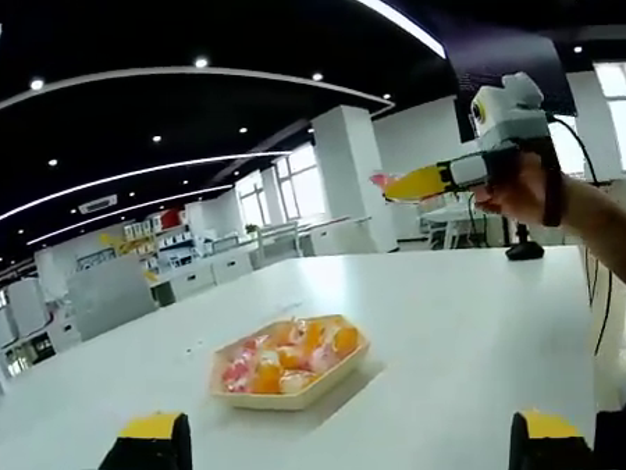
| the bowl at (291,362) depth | 320 millimetres |
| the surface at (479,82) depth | 696 millimetres |
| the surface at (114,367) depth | 487 millimetres |
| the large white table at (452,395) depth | 220 millimetres |
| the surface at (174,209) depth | 5843 millimetres |
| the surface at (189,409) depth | 301 millimetres |
